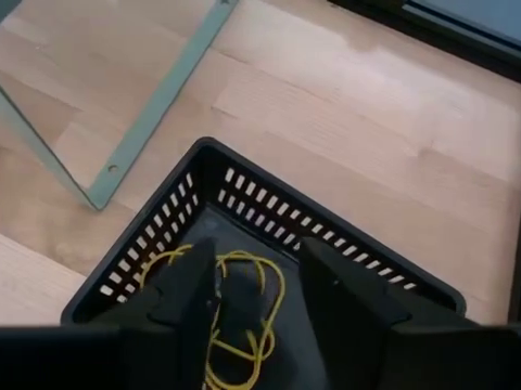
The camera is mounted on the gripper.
Still short of the black slotted plastic basket seen at (154,244) after the jaws advance 15 cm straight ahead? Answer yes or no.
Answer:
No
left/right distance from the fingertips to the black slotted plastic basket seen at (154,244)
No need to be exact.
Answer:
5 cm to the left
